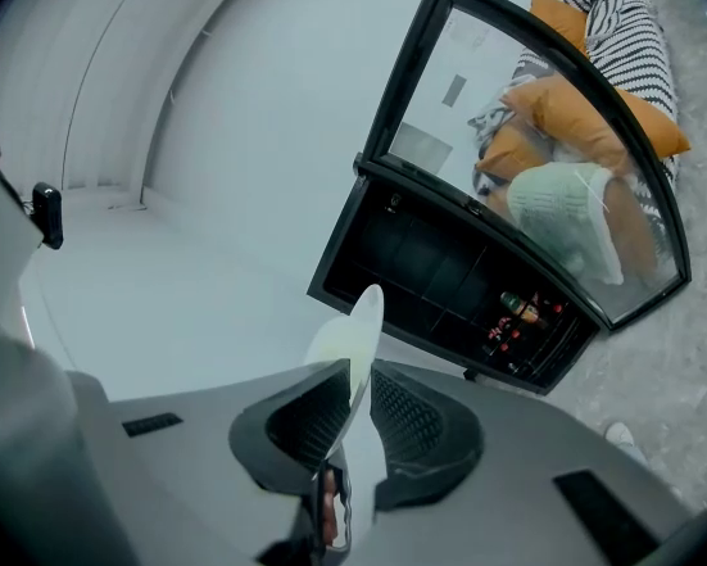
Question: I'm checking: the point at x=267, y=226 further than 500 mm from the camera?
Options: Yes | No
Answer: Yes

Question: What's farther from the viewpoint: the point at x=240, y=225 or the point at x=304, y=170?
Options: the point at x=240, y=225 | the point at x=304, y=170
Answer: the point at x=240, y=225

Question: What's the camera's distance to the point at x=284, y=176?
Options: 1483 mm | 825 mm
Answer: 825 mm

Question: Now find how far the point at x=457, y=256 is from the point at x=295, y=268.
Options: 1177 mm | 753 mm
Answer: 753 mm

Question: the point at x=457, y=256 vs the point at x=295, y=268, which is further away
Options: the point at x=457, y=256 | the point at x=295, y=268
Answer: the point at x=295, y=268

Question: If you measured straight from the point at x=267, y=226 to the point at x=284, y=176 with a ruler, what would you get?
Options: 129 mm | 265 mm
Answer: 265 mm

Question: Along the viewing direction, how far away is the point at x=245, y=375?
Options: 553 mm | 2375 mm | 267 mm | 1146 mm
Answer: 553 mm

Question: I want to know how far the point at x=245, y=375 is from the point at x=304, y=170.
Options: 579 mm | 860 mm
Answer: 860 mm

